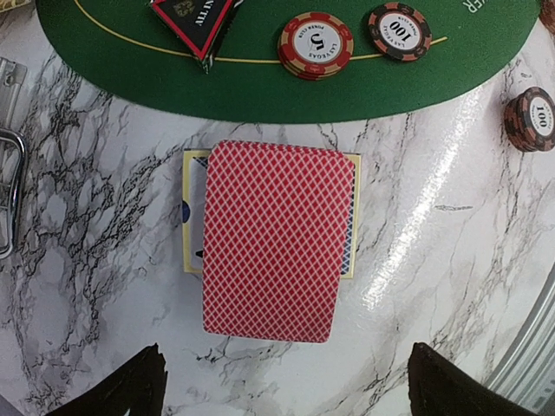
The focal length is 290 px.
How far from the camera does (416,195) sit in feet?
0.53

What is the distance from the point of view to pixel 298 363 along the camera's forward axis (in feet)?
0.58

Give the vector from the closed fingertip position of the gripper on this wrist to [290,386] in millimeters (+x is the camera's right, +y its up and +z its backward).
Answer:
(5, -66, -86)

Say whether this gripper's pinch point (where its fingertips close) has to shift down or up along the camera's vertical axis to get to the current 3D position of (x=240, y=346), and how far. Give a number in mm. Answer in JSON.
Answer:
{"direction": "down", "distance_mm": 32}

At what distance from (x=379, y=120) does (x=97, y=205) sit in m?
0.18

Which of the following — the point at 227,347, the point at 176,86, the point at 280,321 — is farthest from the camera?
the point at 227,347

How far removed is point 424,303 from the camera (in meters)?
0.17

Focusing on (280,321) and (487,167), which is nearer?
(280,321)

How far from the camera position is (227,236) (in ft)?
0.42

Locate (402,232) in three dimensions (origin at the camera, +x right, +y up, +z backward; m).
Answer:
(0.071, -0.011, -0.164)

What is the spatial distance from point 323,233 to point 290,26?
0.11m

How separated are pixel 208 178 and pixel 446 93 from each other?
148mm

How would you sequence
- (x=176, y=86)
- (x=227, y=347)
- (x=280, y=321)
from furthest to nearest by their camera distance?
(x=227, y=347) → (x=176, y=86) → (x=280, y=321)

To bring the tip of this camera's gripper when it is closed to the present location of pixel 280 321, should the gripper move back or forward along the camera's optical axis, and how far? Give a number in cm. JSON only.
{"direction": "forward", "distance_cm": 4.1}

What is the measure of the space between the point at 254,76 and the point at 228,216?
83 millimetres

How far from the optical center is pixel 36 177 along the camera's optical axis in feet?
0.54

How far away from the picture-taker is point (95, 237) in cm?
16.8

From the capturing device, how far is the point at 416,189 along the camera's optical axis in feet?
0.53

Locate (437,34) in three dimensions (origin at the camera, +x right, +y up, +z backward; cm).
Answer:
(10.0, 11.6, -14.6)

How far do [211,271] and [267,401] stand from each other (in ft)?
0.40

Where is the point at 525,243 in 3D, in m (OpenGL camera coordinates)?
(0.179, -0.022, -0.164)

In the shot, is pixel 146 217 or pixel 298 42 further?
pixel 146 217

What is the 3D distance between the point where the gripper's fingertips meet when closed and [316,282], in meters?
0.05

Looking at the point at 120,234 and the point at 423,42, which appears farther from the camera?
the point at 120,234

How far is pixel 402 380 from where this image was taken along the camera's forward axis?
17.7 centimetres

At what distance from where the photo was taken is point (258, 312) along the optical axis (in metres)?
0.13

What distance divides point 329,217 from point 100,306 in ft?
0.56
